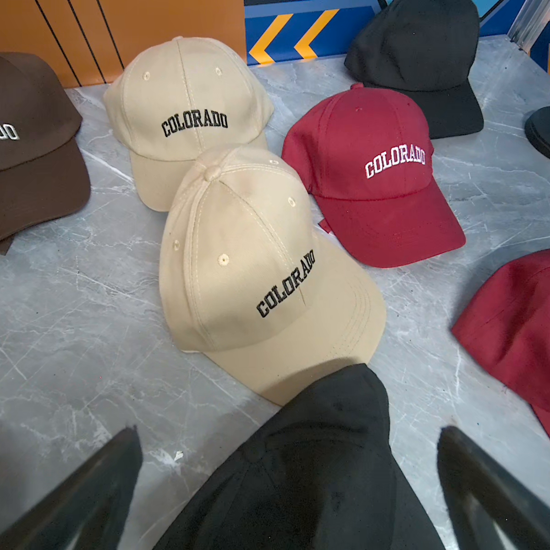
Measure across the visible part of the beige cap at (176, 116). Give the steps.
Actual span ≈ 18.2 cm
Endpoints: (128, 148), (249, 70)
Span in the image = √((249 − 128)² + (148 − 70)²) = 144 px
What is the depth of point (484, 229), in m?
0.394
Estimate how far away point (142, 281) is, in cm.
33.2
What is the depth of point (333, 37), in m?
0.562
